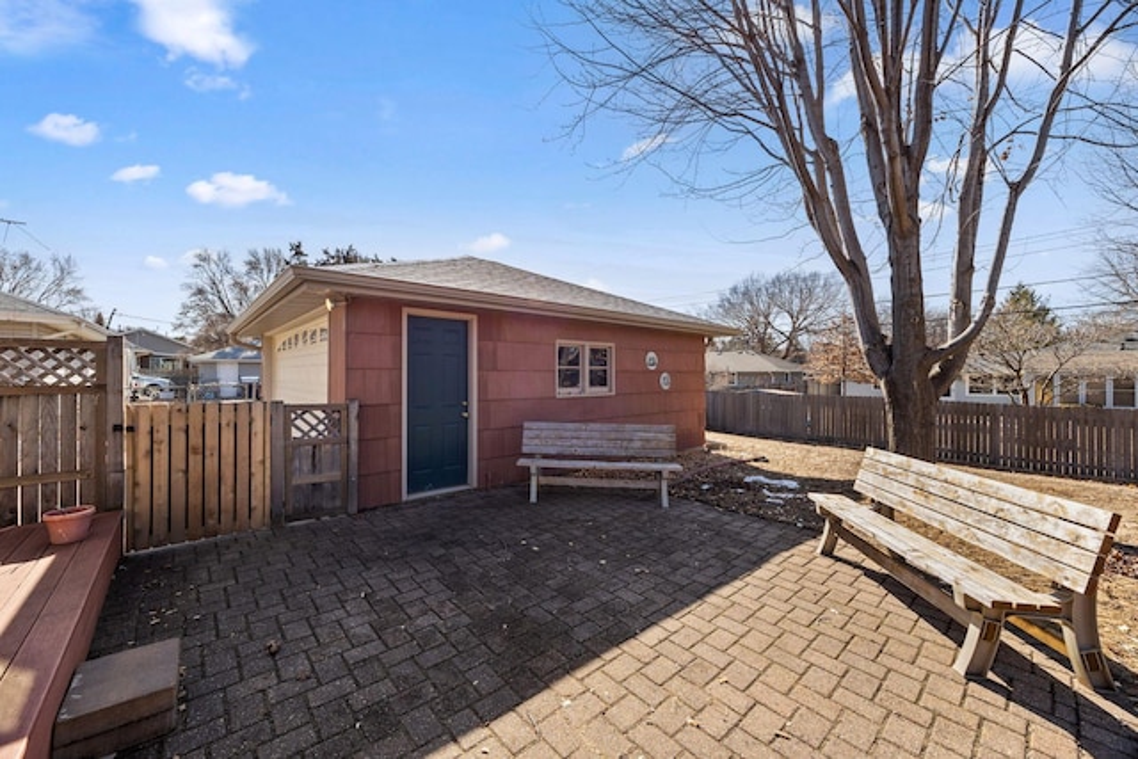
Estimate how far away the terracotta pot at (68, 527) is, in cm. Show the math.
Endpoints: (41, 521), (93, 521)
Actual size ≈ 35.2 cm
Size in the image = 93 - 41 = 52 px
Focal length ≈ 450 px
Distance from the camera = focal length × actual size / size in the image = 450 × 35.2 / 52 = 304.6 cm
